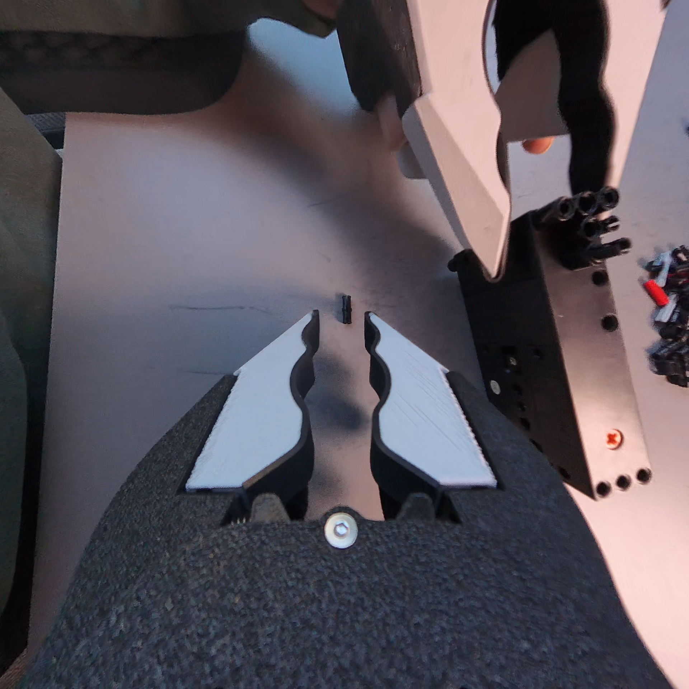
the surface at column 684, row 245 depth value: 7 inches
the surface at column 61, row 265 depth: 7 inches
deeper of the surface at column 387, row 274 and the surface at column 436, row 383: the surface at column 387, row 274
closer to viewer the surface at column 661, row 634 vs the surface at column 453, row 482: the surface at column 453, row 482
